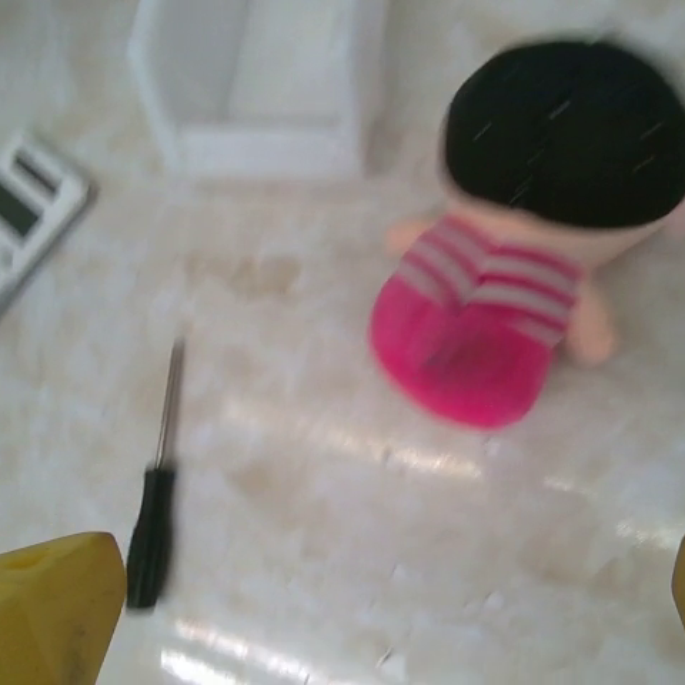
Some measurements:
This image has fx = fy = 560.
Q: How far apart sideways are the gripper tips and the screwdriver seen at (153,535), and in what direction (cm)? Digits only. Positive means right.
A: -13.0
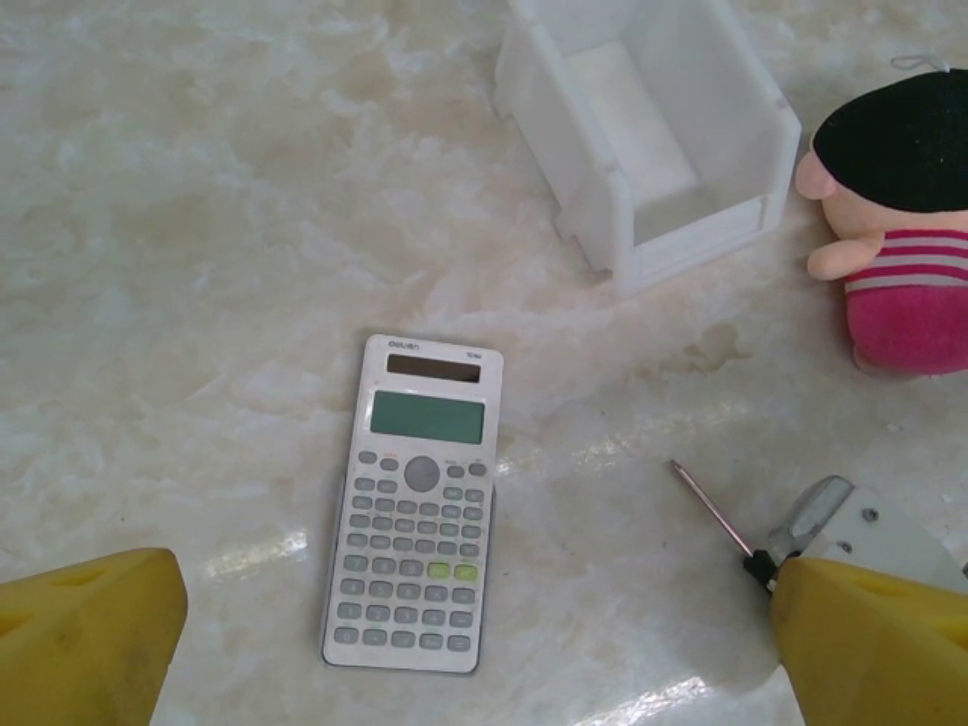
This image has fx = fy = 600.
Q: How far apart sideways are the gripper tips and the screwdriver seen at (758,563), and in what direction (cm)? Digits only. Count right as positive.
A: 16.0
